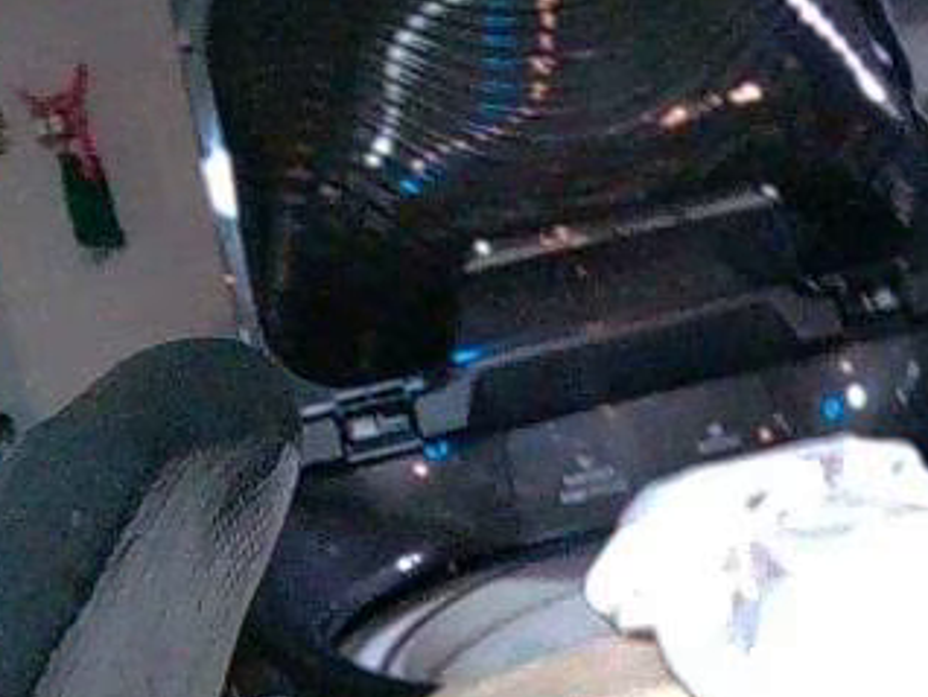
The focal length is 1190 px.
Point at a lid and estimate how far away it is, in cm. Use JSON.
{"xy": [547, 68], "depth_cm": 77.5}
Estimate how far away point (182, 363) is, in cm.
8.9
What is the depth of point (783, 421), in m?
0.83
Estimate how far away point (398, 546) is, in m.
0.77
